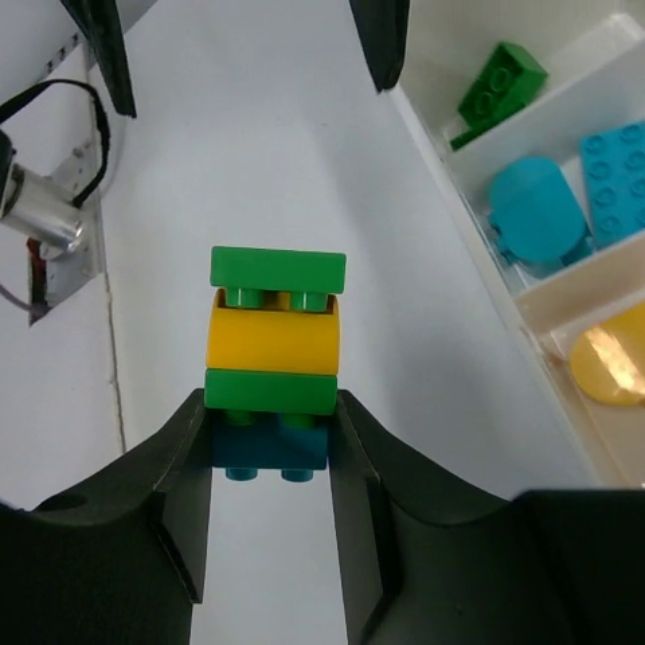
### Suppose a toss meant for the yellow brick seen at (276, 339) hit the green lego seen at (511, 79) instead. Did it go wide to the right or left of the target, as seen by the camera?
Right.

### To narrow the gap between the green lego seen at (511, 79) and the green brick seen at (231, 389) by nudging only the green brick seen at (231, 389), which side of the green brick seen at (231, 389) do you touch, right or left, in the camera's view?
Left.

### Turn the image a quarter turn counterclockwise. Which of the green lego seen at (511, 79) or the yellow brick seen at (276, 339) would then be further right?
The yellow brick.

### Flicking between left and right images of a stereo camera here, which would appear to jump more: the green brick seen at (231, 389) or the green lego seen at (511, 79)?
The green brick.

